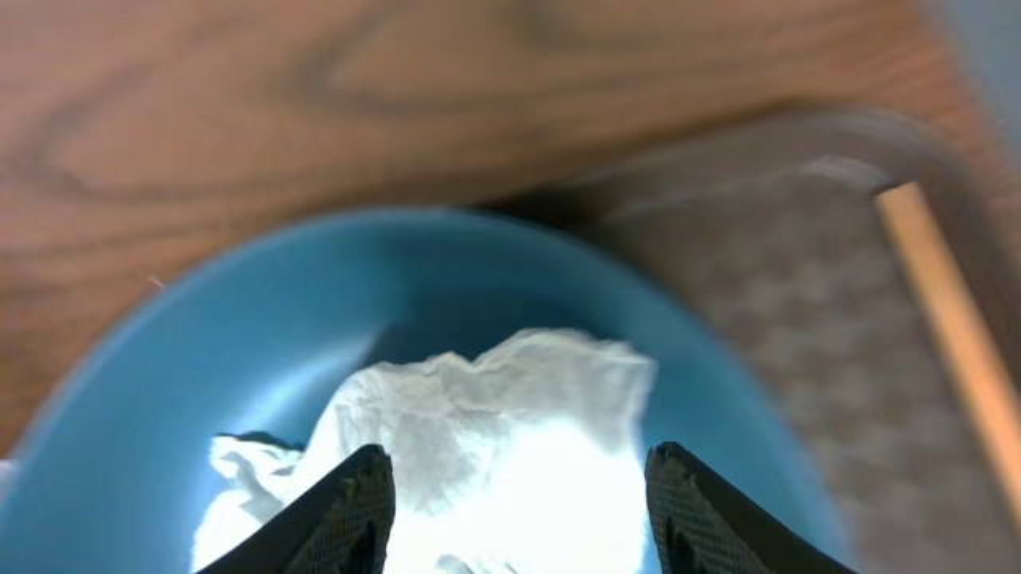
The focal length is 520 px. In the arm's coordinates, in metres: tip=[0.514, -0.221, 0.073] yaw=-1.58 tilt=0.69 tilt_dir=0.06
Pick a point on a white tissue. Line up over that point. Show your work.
White tissue: at (504, 429)
Spot straight below the gripper: (517, 453)
Gap right in the picture: about -0.004 m
Gap up in the picture: about 0.006 m
Picture right, in the arm's axes = (cos(yaw), sin(yaw)) = (cos(-1.58), sin(-1.58)) = (-0.009, -1.000)
Picture up, in the arm's axes = (-sin(yaw), cos(yaw)) = (1.000, -0.009)
Move = gap right * picture right + gap up * picture up = -0.004 * (-0.009, -1.000) + 0.006 * (1.000, -0.009) = (0.006, 0.004) m
Target = tip + move = (0.514, -0.221) + (0.006, 0.004) = (0.520, -0.217) m
Distance to move = sqrt(0.006^2 + 0.004^2) = 0.007 m
Lined up already (within 0.02 m)? 0.007 < 0.02, so yes
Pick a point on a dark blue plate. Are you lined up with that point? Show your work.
Dark blue plate: at (399, 286)
Spot straight below the gripper: (517, 453)
Gap right in the picture: about -0.036 m
Gap up in the picture: about 0.047 m
Picture right, in the arm's axes = (cos(yaw), sin(yaw)) = (cos(-1.58), sin(-1.58)) = (-0.009, -1.000)
Picture up, in the arm's axes = (-sin(yaw), cos(yaw)) = (1.000, -0.009)
Move = gap right * picture right + gap up * picture up = -0.036 * (-0.009, -1.000) + 0.047 * (1.000, -0.009) = (0.047, 0.036) m
Target = tip + move = (0.514, -0.221) + (0.047, 0.036) = (0.561, -0.185) m
Distance to move = sqrt(0.047^2 + 0.036^2) = 0.059 m
Lined up (within 0.02 m)? 0.059 >= 0.02, so no
